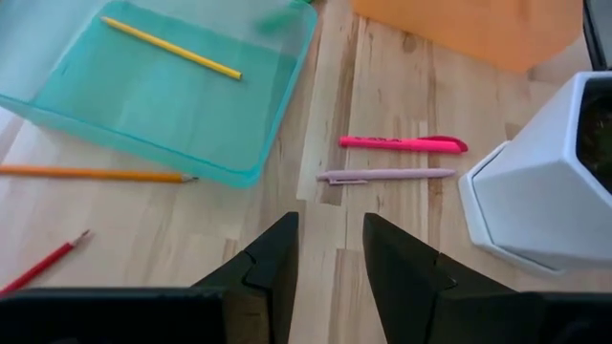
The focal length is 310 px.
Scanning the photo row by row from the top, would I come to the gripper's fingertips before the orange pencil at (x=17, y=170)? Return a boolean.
false
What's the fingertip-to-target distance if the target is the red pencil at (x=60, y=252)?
approx. 26.5cm
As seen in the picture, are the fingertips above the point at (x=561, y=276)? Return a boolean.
true
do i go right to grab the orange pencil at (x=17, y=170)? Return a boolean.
false
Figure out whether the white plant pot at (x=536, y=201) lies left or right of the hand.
right
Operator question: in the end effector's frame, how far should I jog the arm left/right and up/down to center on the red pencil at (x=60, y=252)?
21.7cm left, 9.3cm down
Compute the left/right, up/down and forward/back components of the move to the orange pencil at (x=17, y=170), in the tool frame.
26.9cm left, 3.4cm down, 16.0cm forward
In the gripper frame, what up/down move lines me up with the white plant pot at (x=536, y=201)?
3.6cm down
